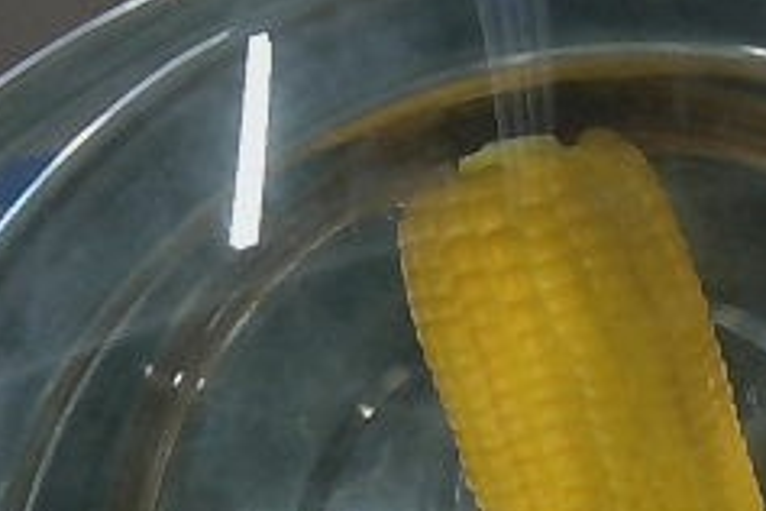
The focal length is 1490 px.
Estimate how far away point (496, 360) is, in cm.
25.7
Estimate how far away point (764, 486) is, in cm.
31.6
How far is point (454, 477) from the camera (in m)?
0.31
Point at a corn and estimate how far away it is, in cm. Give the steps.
Location: (560, 308)
Edge pixels: (475, 496), (734, 415)
Apparent size = sqrt((734 - 475)^2 + (496 - 415)^2) = 271 px
Physical size: about 4.8 cm
Distance = focal length * physical size / apparent size = 1490 * 4.8 / 271 = 26.4 cm
